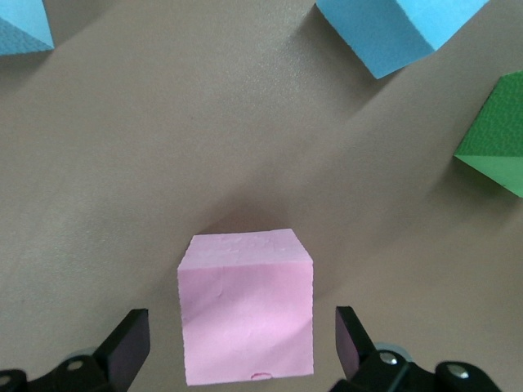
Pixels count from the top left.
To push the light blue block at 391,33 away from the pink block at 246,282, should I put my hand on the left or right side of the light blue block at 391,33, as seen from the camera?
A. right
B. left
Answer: B
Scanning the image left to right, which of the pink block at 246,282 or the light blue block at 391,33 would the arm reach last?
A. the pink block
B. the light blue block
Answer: B
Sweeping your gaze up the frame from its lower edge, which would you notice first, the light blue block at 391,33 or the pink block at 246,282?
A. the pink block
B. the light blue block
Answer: A
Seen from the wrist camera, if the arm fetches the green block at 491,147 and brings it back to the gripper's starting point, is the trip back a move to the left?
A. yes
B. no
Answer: A
